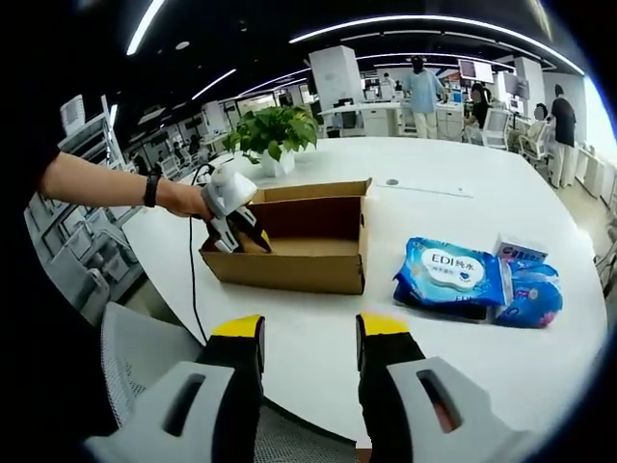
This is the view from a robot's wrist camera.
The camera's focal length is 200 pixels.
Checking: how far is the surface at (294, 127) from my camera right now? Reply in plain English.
Relative to the camera, the surface at (294, 127) sits at a depth of 648 mm.

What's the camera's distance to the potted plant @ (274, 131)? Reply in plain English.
The range from the camera to the potted plant @ (274, 131) is 665 mm.

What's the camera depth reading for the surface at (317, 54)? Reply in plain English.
From the lens, the surface at (317, 54) is about 3944 mm away.

